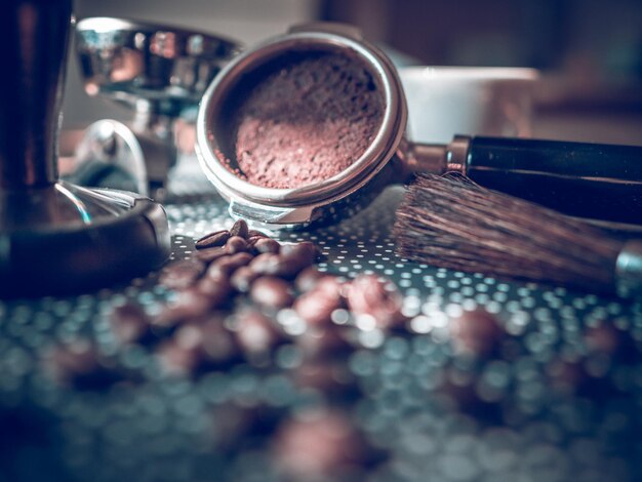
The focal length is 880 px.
I wonder if the pile of coffee beans is further away from the camera than the ground coffee in portafilter.
Answer: No.
Need the farther of the surface at (311, 343) and the blurred white cup from the camera.
Answer: blurred white cup
Between the surface at (634, 413) and the brush bristles, what's closest to the camera?
Answer: surface at (634, 413)
Let me know the depth of the surface at (264, 54). In millimetres, please.
Answer: 310
How much is the distance from the pile of coffee beans at pixel (244, 313) to the ground coffee in portafilter at pixel (304, 120) in millimetres?
Answer: 99
Quick one: depth of the surface at (637, 367) in millimetres?
Answer: 206
I'd like to know the distance between the brush bristles at pixel (500, 235) and the blurred white cup at pixel (468, 102). In millimetres, please.
Answer: 151
